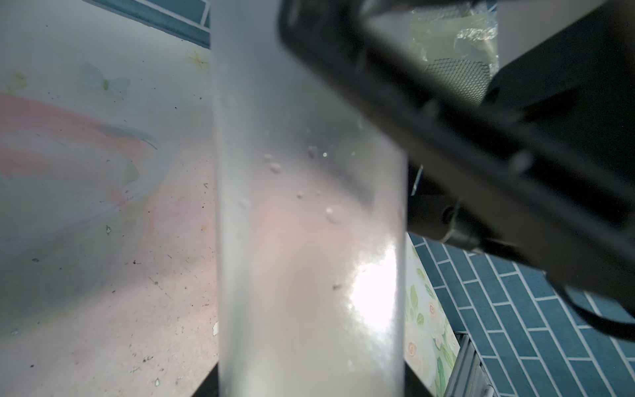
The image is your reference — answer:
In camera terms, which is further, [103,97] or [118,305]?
[103,97]

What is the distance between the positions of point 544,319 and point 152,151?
2.675ft

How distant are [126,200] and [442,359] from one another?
25.06 inches

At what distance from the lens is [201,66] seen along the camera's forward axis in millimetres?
359

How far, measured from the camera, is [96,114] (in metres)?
0.239

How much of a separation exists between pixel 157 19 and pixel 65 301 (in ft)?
1.293

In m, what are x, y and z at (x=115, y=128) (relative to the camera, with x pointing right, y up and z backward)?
(-0.214, 0.092, -0.246)

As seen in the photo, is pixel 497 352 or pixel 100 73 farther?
pixel 497 352

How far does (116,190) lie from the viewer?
0.225m

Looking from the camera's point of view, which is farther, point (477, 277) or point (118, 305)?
point (477, 277)

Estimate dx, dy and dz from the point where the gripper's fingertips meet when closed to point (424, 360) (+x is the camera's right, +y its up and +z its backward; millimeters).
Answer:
(235, -221, -359)

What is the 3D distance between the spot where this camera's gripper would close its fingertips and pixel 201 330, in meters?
0.182

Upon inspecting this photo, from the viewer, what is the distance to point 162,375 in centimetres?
19.6

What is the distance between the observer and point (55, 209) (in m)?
0.193

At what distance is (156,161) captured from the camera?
0.261m

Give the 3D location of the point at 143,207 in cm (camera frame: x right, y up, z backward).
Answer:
(-17.5, 0.9, -23.5)

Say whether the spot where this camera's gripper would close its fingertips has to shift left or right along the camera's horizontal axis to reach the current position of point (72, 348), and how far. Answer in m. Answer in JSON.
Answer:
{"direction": "left", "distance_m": 0.181}

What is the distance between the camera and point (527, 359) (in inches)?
21.26

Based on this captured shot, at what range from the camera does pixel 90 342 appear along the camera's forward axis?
177 millimetres

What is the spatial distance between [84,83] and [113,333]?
0.249 meters

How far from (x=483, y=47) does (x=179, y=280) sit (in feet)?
1.096

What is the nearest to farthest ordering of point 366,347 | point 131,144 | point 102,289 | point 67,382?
point 366,347, point 67,382, point 102,289, point 131,144

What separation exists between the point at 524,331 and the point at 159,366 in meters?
0.747

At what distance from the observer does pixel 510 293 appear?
1.781ft

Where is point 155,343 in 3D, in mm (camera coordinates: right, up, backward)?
(-140, -106, -201)

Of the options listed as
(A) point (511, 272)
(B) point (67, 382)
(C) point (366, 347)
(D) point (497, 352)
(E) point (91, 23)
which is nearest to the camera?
(C) point (366, 347)

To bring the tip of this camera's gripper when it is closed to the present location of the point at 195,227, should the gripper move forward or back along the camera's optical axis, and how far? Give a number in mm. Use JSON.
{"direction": "forward", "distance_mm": 168}
